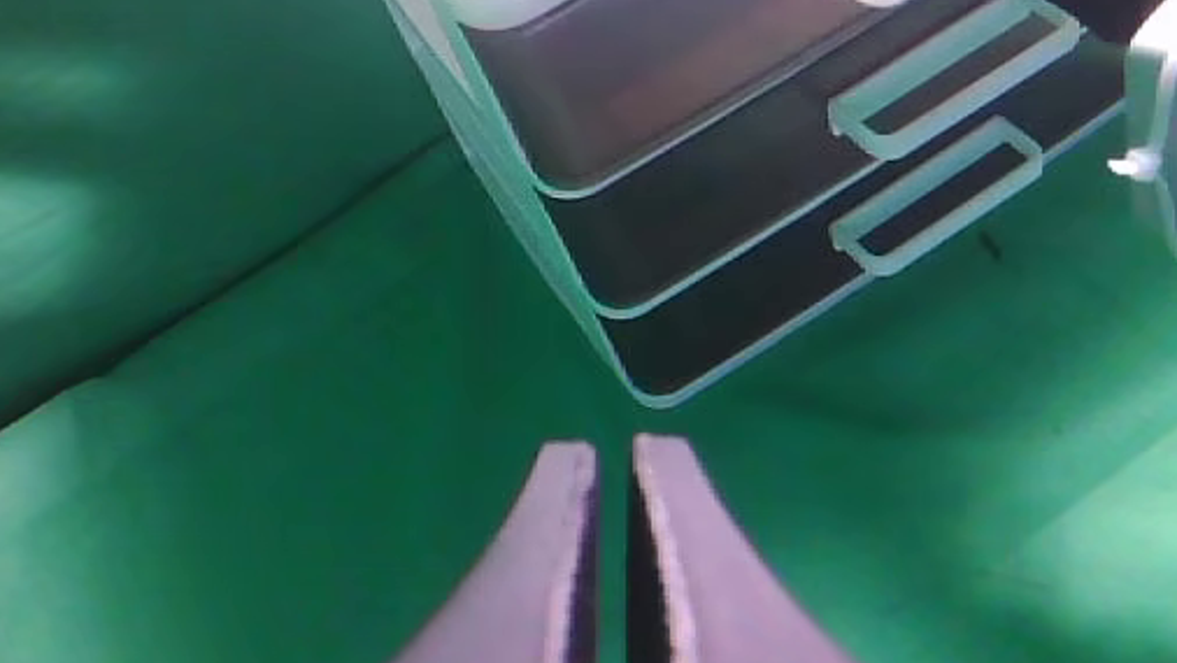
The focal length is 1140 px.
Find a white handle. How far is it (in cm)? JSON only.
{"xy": [845, 231], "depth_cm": 57.0}
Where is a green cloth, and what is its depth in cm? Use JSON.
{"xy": [1038, 473], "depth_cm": 53.1}
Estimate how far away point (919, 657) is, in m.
0.492
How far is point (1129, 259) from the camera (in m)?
0.595
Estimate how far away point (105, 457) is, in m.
0.631
